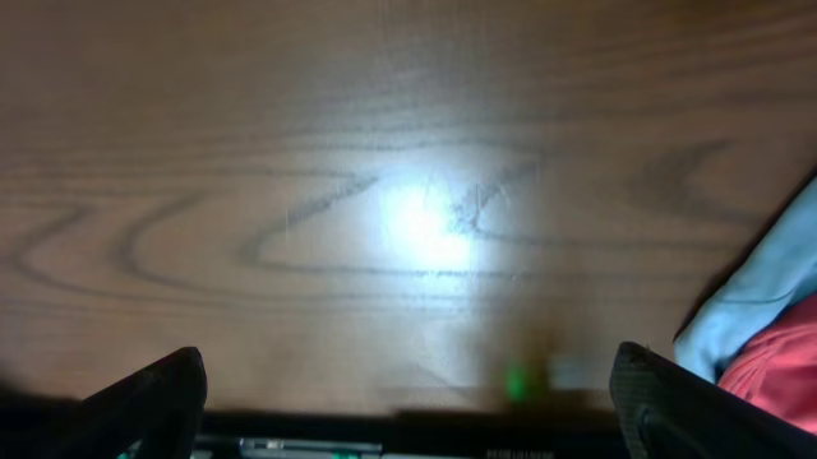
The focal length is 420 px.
- How far is the red garment seen at (x=770, y=376) beyond where the jaws currently end, along the gripper axis? [centimeters]
- 10 cm
- After a 20 cm push forward along its pointing axis, is the end effector still shy of the pale blue-grey garment seen at (x=772, y=281)?
- no
- Where does the red garment seen at (x=770, y=376) sit laterally compared with the fingertips? [centimeters]
- right: 20 cm
- Could you work out how far sideways the hand needs to shift to line up with the pale blue-grey garment seen at (x=772, y=281)? [centimeters]
- right: 18 cm
